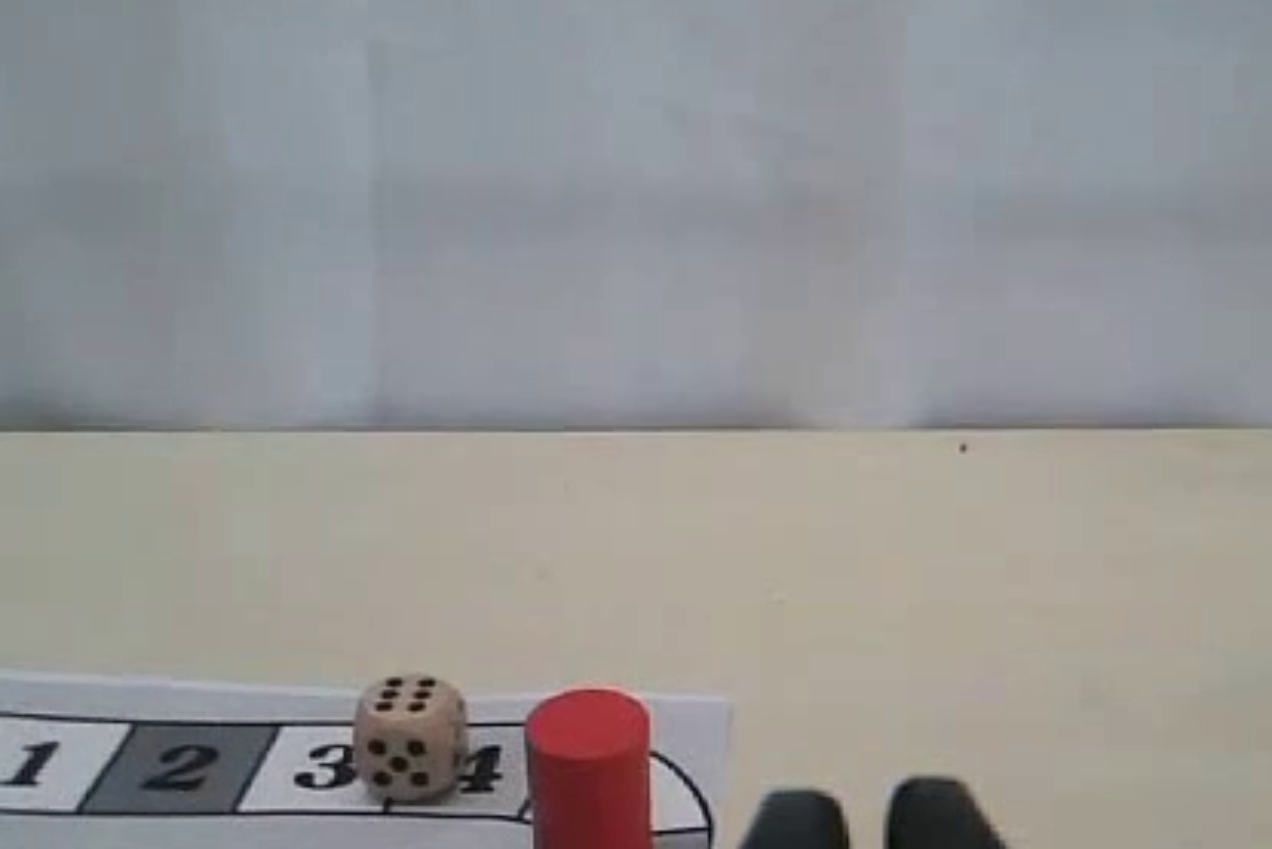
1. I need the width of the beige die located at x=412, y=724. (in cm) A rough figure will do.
Approximately 3 cm.
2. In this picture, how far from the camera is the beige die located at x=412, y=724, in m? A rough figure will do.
Approximately 0.46 m.
